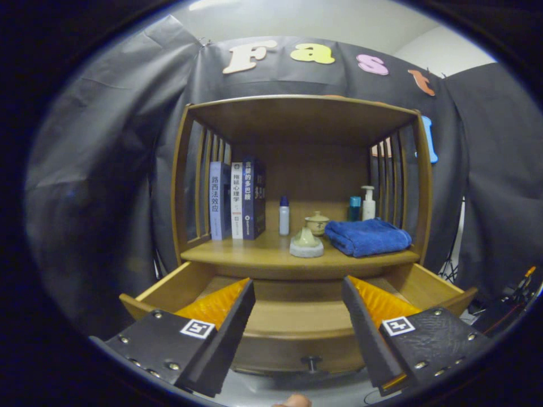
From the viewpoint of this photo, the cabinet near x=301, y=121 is 47 centimeters away.
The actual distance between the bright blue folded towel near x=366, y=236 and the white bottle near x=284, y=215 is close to 29 centimeters.
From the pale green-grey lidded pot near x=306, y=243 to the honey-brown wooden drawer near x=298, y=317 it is 18 centimeters.
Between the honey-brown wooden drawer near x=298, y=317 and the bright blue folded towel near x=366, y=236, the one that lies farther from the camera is the bright blue folded towel.
